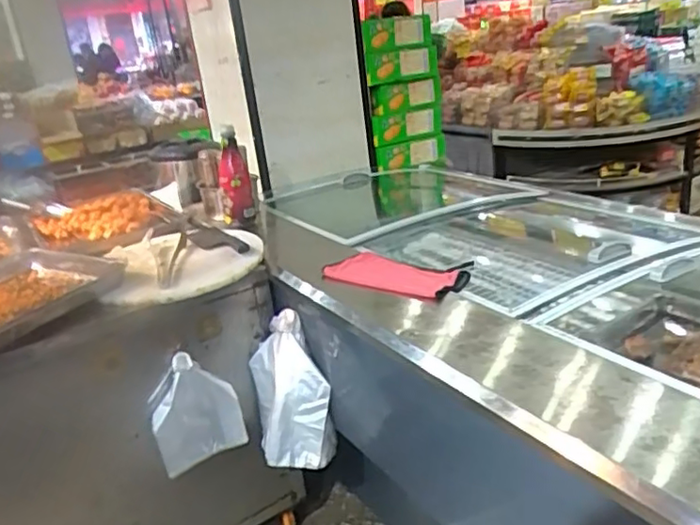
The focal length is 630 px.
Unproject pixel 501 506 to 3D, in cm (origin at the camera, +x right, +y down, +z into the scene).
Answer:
(29.9, 48.0, 123.5)

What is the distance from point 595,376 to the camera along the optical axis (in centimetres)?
90.5

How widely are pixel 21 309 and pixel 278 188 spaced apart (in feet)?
3.57

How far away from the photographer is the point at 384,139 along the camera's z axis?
239.0 centimetres

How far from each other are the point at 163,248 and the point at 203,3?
1022mm

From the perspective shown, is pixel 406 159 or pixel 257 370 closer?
pixel 257 370

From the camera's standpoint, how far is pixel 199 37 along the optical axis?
229.9 centimetres

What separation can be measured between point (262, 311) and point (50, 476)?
581 millimetres

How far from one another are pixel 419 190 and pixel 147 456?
131.0cm

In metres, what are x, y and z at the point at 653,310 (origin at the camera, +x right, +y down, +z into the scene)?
(0.786, 0.125, 1.628)

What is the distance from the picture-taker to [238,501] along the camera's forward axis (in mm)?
1614

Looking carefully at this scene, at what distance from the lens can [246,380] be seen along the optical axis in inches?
60.50

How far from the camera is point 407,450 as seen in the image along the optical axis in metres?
1.39

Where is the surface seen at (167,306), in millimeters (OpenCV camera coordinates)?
(-401, 96, 1384)

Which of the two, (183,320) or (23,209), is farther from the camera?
(23,209)

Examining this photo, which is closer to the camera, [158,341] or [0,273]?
[158,341]

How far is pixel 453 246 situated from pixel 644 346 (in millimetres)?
1020

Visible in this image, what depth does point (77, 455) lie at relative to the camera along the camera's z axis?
1.38 metres

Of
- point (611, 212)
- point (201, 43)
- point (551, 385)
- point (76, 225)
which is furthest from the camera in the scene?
point (201, 43)

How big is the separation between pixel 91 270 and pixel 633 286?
1.40 meters

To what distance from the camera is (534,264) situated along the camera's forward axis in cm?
202.2

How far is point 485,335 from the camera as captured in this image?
1032mm

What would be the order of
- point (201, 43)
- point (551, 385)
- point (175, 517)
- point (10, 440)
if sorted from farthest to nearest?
1. point (201, 43)
2. point (175, 517)
3. point (10, 440)
4. point (551, 385)
